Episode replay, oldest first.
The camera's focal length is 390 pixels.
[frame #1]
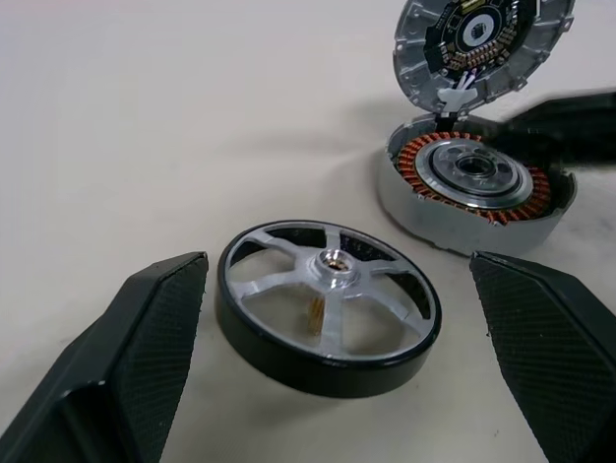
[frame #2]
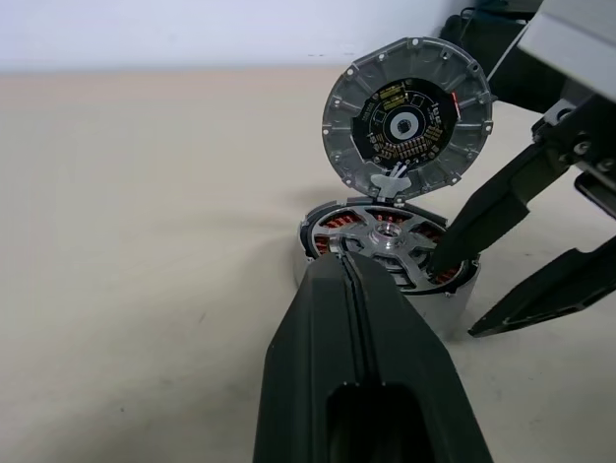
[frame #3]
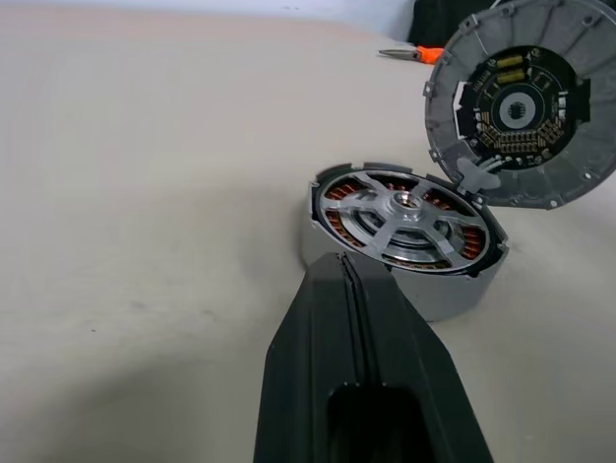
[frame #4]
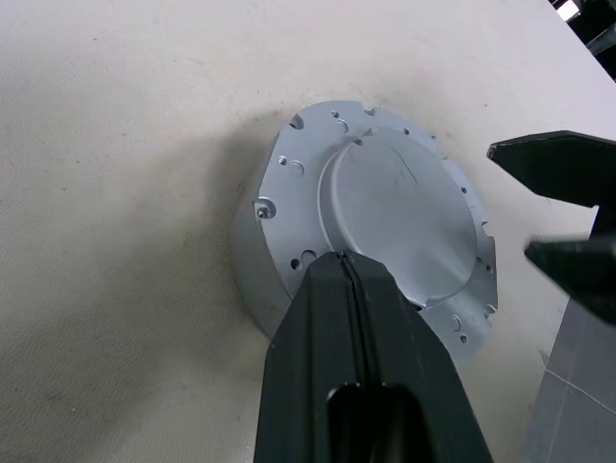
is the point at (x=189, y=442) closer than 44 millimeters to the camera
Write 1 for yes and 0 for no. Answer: 0
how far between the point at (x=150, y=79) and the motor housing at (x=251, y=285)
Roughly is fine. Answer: approx 84 millimeters
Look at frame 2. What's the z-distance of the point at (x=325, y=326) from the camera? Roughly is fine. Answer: I'd estimate 65 millimeters.
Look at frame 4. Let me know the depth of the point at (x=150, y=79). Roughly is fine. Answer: Its depth is about 138 millimeters.
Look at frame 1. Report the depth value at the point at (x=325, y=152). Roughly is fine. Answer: It's 231 millimeters away.
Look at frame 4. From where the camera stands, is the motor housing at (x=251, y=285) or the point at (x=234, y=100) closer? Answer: I'd say the motor housing at (x=251, y=285).
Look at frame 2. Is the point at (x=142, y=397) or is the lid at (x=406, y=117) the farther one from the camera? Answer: My answer is the lid at (x=406, y=117).
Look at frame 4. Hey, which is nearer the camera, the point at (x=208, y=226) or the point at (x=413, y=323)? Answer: Looks like the point at (x=413, y=323).
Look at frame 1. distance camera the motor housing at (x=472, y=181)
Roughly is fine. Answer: Estimated at 192 millimeters.
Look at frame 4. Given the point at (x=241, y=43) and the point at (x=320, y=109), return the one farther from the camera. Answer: The point at (x=241, y=43), by depth.
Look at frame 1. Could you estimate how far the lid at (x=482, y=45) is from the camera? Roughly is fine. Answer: Depth: 191 millimeters.
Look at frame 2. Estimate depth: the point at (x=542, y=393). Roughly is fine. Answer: 157 millimeters, roughly.
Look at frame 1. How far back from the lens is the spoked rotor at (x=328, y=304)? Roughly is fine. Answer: The depth is 129 millimeters.
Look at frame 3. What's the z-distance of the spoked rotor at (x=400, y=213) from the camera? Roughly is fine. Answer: The spoked rotor at (x=400, y=213) sits about 165 millimeters away.
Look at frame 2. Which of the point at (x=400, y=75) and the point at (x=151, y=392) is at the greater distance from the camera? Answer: My answer is the point at (x=400, y=75).
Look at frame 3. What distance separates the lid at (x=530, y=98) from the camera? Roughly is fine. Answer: Looks like 159 millimeters.
